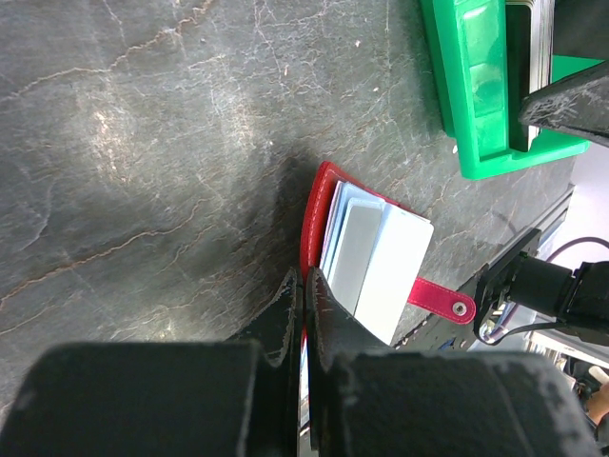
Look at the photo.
**Question:** depth of point (x=141, y=287)
Roughly is fine.
**Answer:** Roughly 13 cm

**Question:** depth of point (x=1, y=188)
Roughly is fine.
**Answer:** Roughly 9 cm

**Question:** depth of point (x=228, y=333)
Roughly is fine.
**Answer:** Roughly 17 cm

